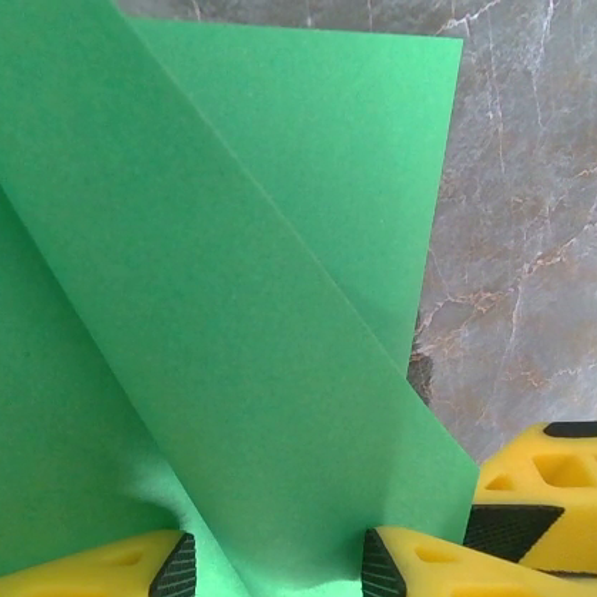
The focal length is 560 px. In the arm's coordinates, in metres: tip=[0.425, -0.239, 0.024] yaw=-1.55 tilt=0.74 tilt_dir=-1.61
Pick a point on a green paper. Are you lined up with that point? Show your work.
Green paper: at (174, 285)
Where the gripper would land if lowered vertically: (275, 550)
Gap right in the picture ≈ -0.012 m
Gap up in the picture ≈ 0.051 m
Picture right, in the arm's axes = (cos(yaw), sin(yaw)) = (cos(-1.55), sin(-1.55)) = (0.021, -1.000)
Picture up, in the arm's axes = (-sin(yaw), cos(yaw)) = (1.000, 0.021)
Move = gap right × picture right + gap up × picture up = -0.012 × (0.021, -1.000) + 0.051 × (1.000, 0.021) = (0.051, 0.013) m
Goal = tip + move = (0.425, -0.239) + (0.051, 0.013) = (0.476, -0.226) m
Distance to move = √(0.051² + 0.013²) = 0.053 m
Lined up (within 0.02 m)? 0.053 ≥ 0.02, so no
